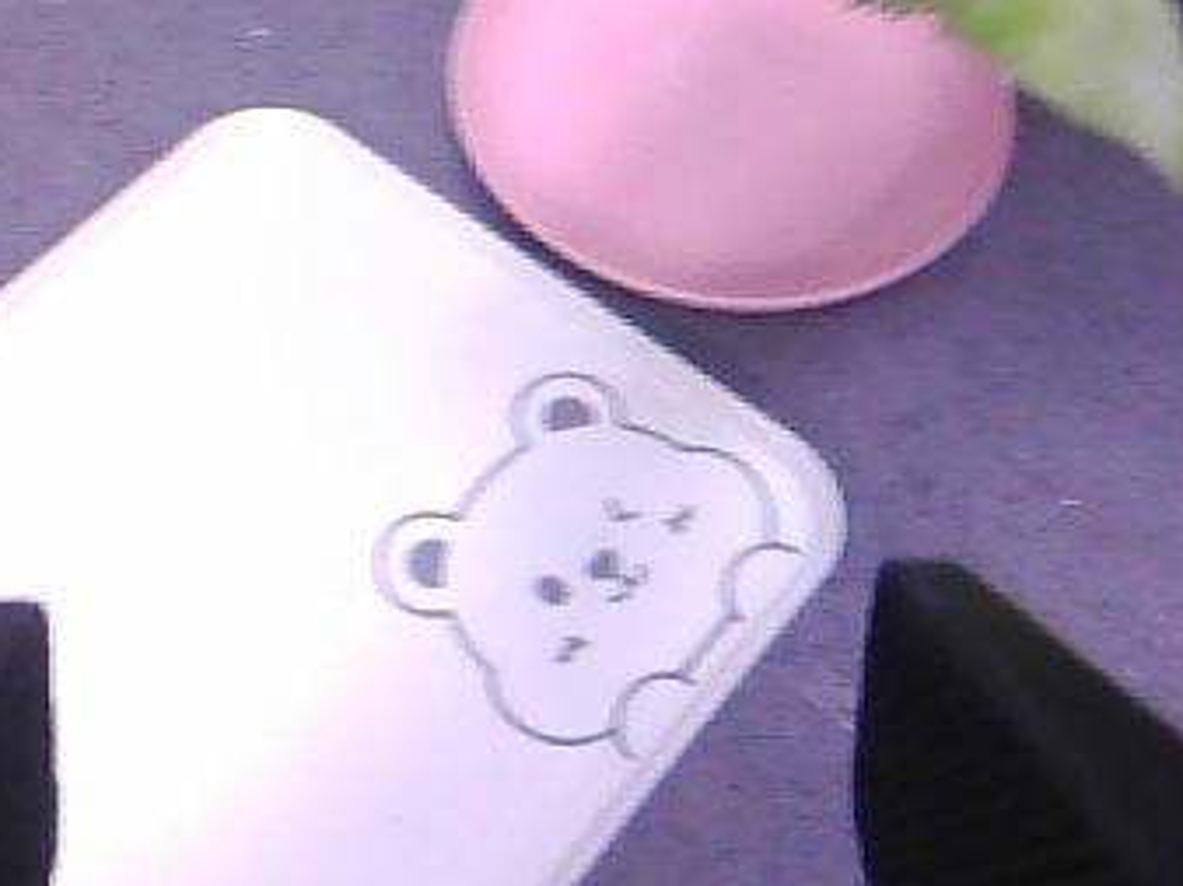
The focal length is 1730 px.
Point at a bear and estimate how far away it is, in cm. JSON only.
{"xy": [593, 569], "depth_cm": 52.7}
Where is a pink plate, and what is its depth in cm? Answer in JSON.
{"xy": [733, 138], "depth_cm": 63.0}
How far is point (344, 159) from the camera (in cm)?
62.1
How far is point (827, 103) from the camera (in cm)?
63.7
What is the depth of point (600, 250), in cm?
58.7
